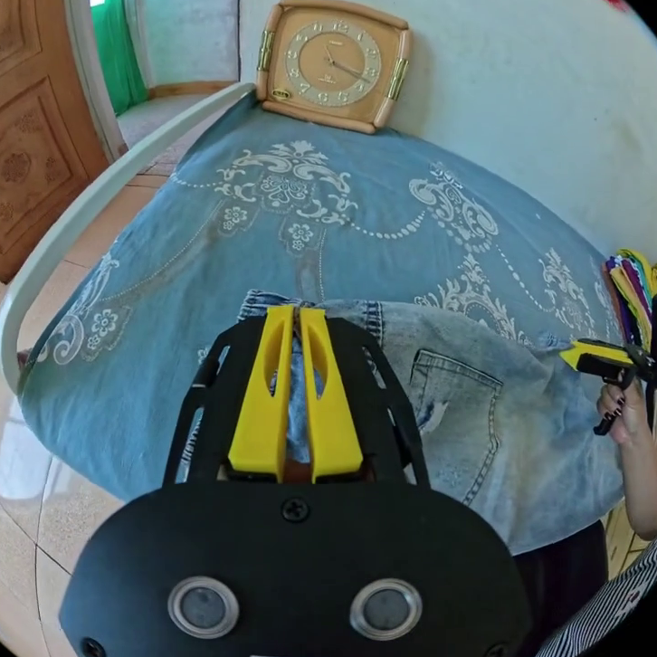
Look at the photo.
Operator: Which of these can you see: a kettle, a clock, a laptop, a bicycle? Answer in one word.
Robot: Clock
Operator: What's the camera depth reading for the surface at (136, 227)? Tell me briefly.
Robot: About 396 mm from the camera.
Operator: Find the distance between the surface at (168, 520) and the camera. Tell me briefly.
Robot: Roughly 40 mm from the viewpoint.
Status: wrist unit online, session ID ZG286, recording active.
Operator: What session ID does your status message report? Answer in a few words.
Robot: Session ID ZG286
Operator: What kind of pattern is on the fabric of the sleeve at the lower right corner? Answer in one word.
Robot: Striped
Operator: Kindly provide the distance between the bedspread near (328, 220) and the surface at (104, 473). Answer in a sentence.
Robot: They're about 608 mm apart.
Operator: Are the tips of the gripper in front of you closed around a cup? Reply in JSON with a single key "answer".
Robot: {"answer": "no"}
